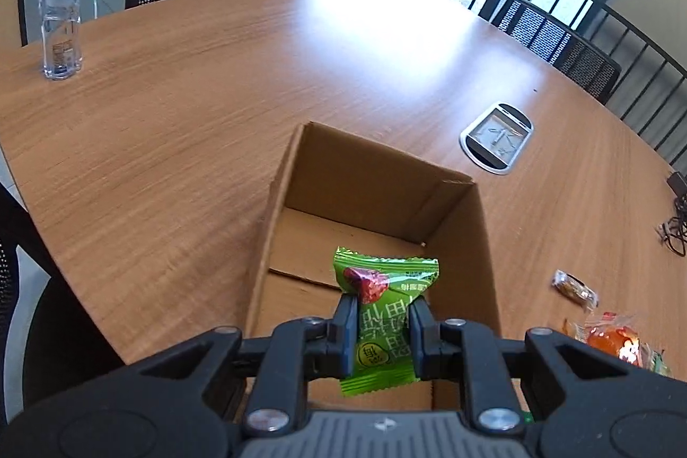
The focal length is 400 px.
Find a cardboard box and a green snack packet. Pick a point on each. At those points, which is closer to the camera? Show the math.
Cardboard box: at (351, 192), depth ≈ 34.5 cm
Green snack packet: at (386, 285), depth ≈ 15.0 cm
Comparison: 15.0 < 34.5
Closer: green snack packet
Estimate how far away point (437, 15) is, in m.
0.925
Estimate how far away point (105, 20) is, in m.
0.459
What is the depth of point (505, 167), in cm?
56.7
